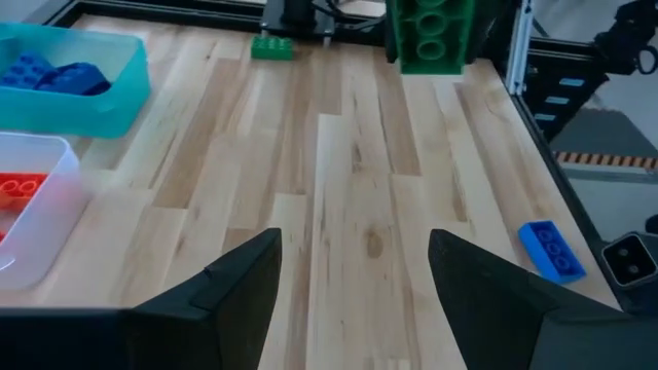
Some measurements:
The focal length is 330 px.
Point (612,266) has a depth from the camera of 34.1 cm.
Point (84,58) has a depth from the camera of 42.6 cm.
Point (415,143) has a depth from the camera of 44.5 cm.
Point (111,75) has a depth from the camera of 43.7 cm.
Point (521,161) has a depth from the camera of 44.6 cm.
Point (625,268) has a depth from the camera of 33.0 cm.
